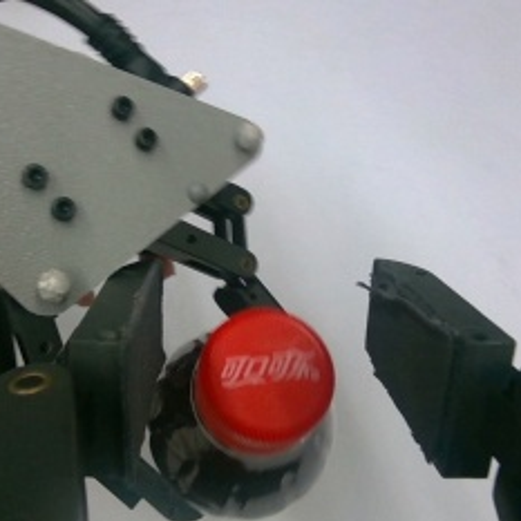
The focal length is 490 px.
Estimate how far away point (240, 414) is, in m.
0.088
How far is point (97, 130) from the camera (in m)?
0.075
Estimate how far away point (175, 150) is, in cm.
8.1
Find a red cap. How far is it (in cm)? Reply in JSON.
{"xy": [264, 379], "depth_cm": 9.1}
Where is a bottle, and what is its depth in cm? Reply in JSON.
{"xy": [242, 423], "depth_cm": 8.8}
